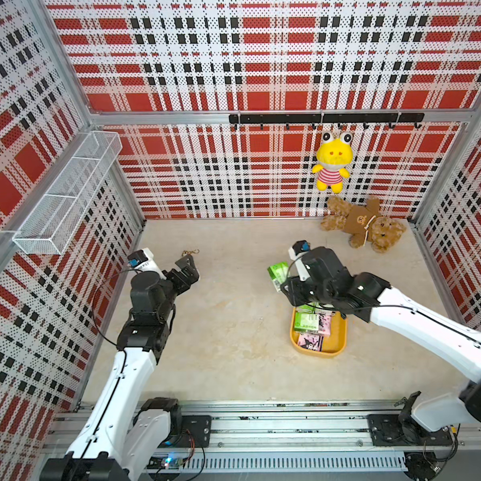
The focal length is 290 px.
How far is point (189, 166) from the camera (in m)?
1.088
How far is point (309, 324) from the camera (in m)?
0.879
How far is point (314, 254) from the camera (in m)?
0.598
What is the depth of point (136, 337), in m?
0.561
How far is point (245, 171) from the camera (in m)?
1.111
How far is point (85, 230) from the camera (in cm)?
92.2
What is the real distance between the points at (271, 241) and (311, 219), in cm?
23.0
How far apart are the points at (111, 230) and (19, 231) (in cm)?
45.0
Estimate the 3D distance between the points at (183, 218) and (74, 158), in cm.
51.7
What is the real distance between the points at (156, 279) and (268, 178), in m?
0.685
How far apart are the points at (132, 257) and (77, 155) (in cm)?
37.8
